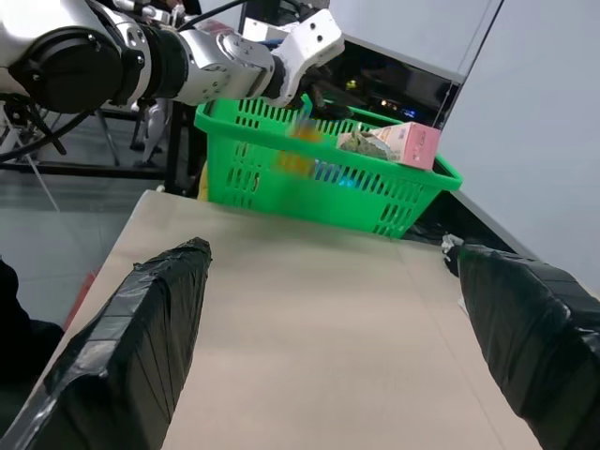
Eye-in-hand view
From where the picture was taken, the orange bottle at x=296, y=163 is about 20.8 inches away.
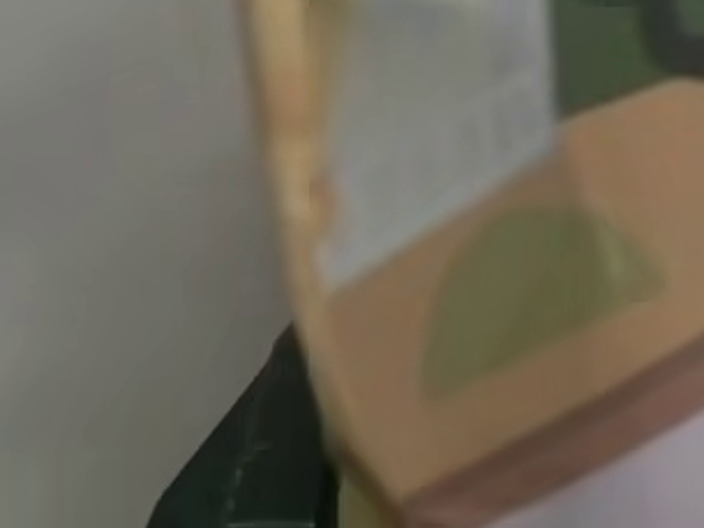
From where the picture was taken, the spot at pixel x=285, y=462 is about 2.7 inches away.
